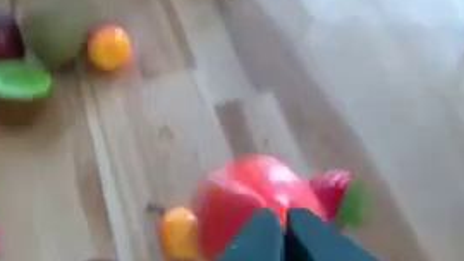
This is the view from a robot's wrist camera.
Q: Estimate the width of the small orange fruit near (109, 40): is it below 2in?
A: yes
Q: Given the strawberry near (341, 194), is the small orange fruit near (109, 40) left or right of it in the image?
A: left
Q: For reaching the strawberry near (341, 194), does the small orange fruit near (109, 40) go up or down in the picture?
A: down
